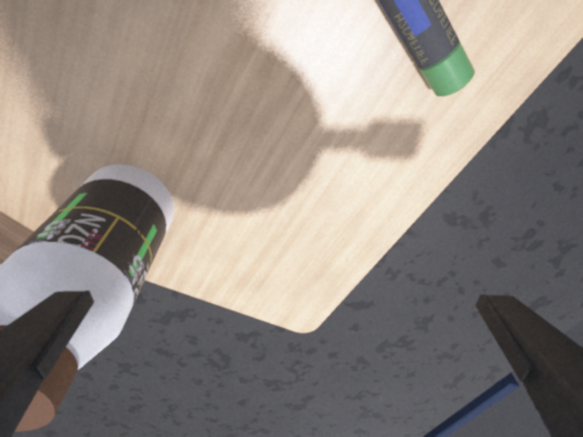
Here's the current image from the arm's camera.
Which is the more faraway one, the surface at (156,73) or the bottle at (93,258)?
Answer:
That would be the surface at (156,73).
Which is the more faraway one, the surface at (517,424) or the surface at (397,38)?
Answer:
That would be the surface at (517,424).
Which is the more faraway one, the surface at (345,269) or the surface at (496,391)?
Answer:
That would be the surface at (496,391).
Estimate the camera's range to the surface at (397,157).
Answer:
About 16.3 cm.
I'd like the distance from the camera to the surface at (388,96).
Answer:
Roughly 14.7 cm from the viewpoint.
